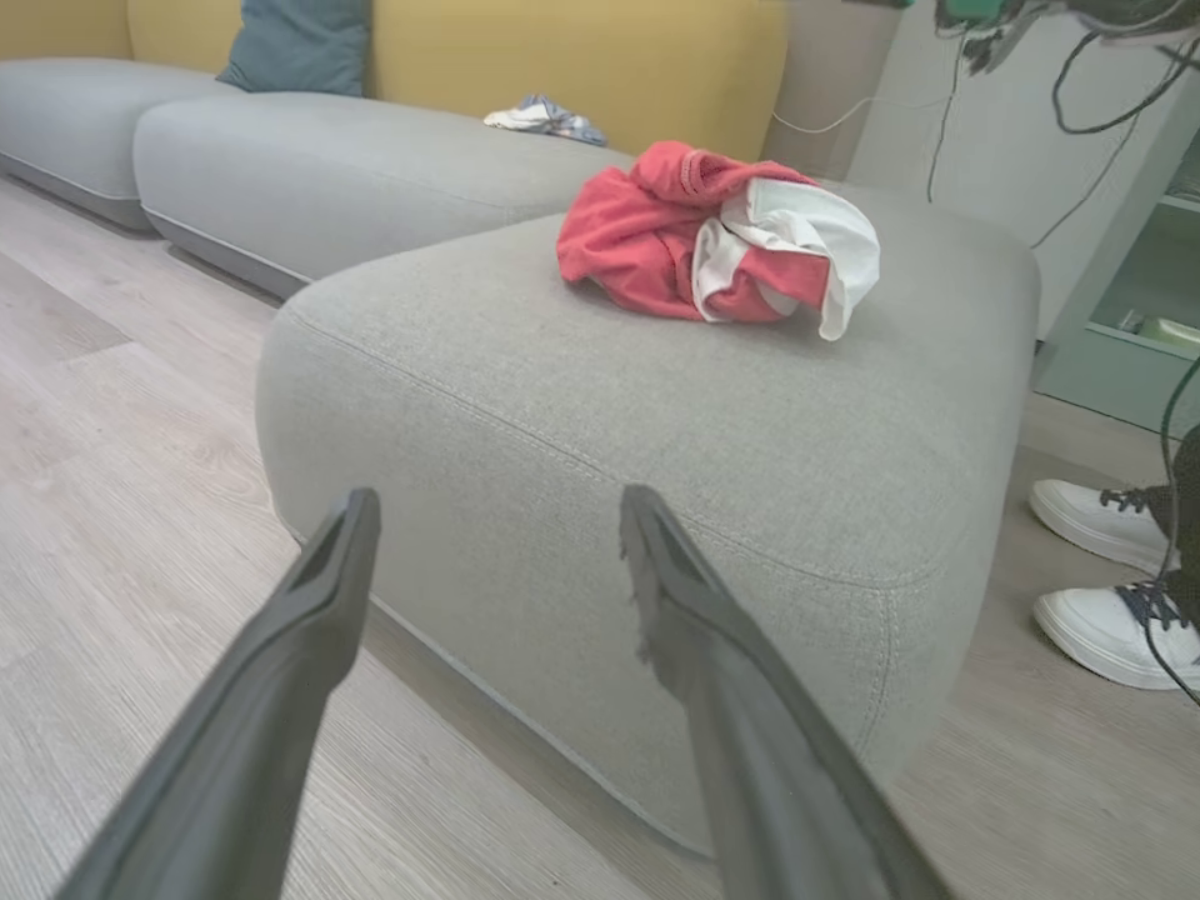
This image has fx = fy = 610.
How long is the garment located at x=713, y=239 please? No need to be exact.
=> approx. 228 mm
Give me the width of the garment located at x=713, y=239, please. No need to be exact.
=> approx. 111 mm
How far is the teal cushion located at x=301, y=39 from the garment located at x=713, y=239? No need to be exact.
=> approx. 1550 mm
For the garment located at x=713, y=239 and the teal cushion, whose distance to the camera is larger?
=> the teal cushion
